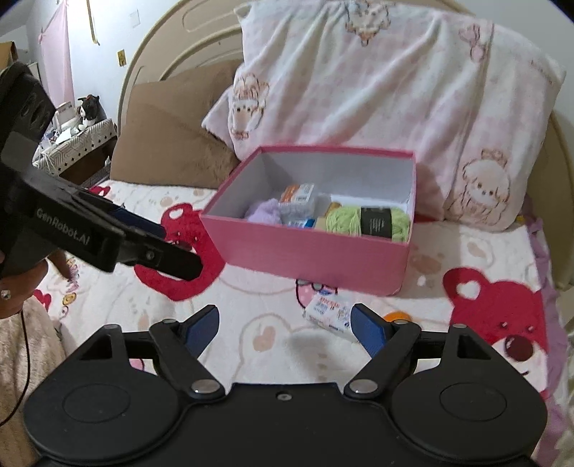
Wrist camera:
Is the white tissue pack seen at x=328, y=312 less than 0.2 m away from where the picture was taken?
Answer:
No.
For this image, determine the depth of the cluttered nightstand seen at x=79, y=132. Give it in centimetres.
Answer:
About 111.8 cm from the camera.
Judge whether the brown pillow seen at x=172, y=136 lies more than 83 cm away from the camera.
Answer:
No.
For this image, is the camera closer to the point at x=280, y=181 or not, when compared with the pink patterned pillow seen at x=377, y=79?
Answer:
No.
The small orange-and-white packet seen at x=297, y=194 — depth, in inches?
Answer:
Close to 17.9 in.
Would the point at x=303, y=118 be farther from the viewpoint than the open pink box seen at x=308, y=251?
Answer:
Yes.
